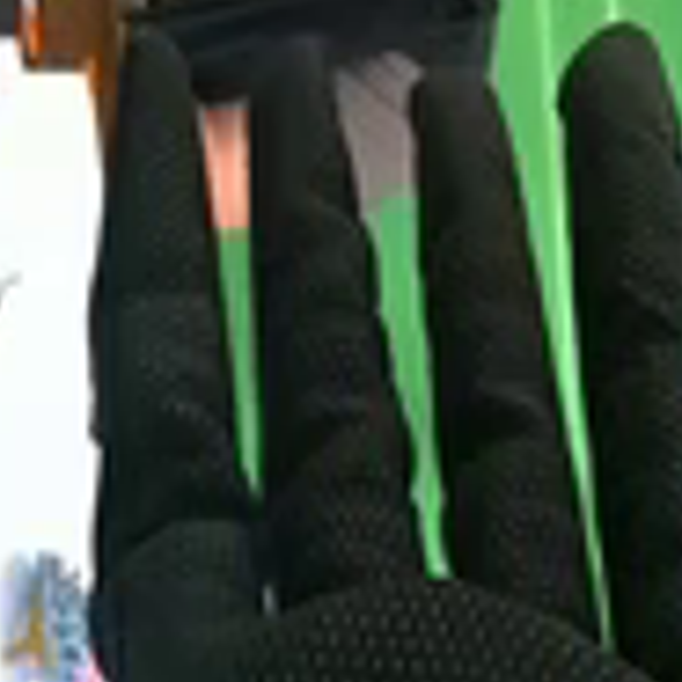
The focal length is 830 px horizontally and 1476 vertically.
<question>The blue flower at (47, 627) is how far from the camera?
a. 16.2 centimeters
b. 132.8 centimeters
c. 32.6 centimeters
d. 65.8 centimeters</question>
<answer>c</answer>
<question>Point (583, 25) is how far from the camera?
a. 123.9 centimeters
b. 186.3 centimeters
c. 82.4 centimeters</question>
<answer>a</answer>
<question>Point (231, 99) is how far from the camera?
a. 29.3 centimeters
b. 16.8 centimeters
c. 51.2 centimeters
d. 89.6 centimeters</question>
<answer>d</answer>
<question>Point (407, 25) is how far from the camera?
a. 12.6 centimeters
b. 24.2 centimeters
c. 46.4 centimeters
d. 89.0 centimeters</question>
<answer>d</answer>
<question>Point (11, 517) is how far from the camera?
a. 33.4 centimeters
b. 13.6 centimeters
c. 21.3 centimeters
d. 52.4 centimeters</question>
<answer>a</answer>
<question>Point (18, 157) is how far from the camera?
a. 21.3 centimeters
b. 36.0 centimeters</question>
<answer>b</answer>
